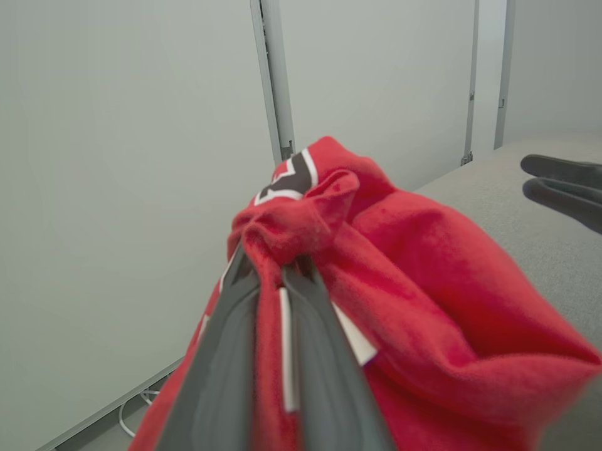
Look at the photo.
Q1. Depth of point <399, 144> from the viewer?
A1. It's about 1.082 m away.

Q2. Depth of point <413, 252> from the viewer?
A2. It's about 0.097 m away.

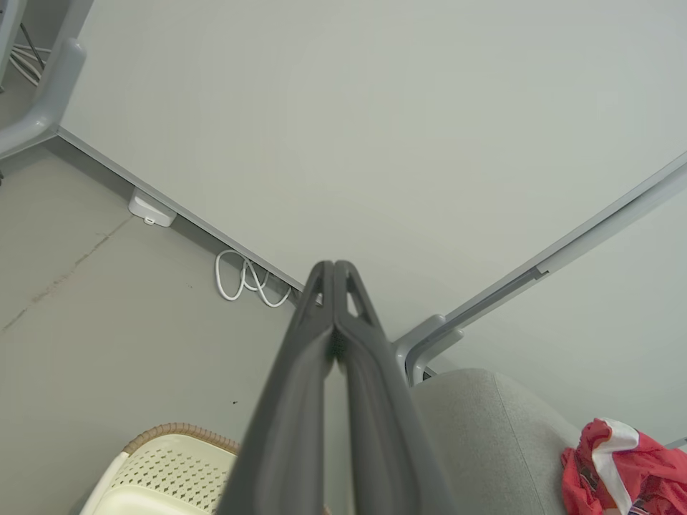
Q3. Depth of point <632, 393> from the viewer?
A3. It's about 1.074 m away.

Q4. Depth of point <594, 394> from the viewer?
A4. It's about 1.087 m away.

